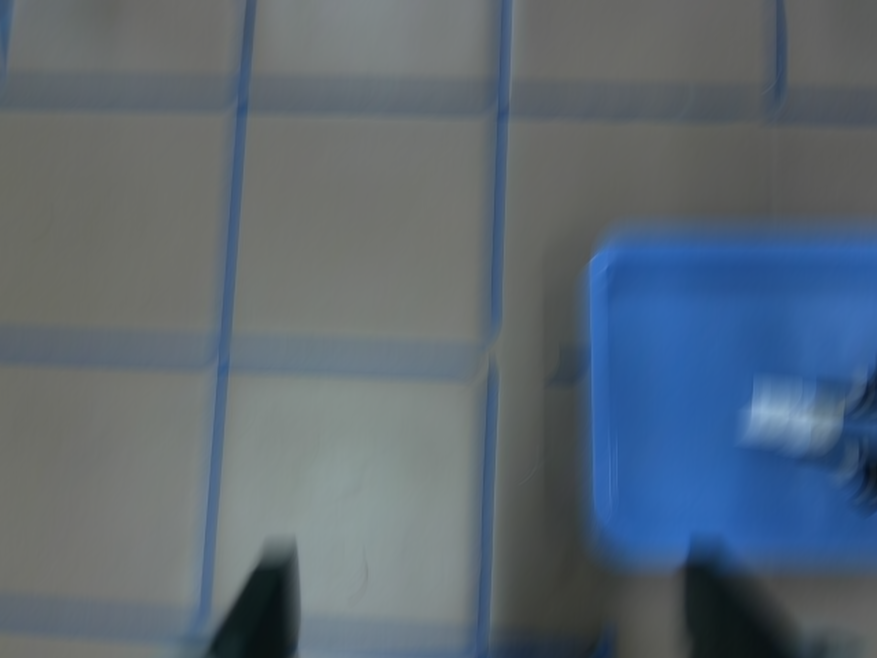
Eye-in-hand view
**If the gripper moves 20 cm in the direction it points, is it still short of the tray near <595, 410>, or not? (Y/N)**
Y

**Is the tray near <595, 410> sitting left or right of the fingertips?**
right

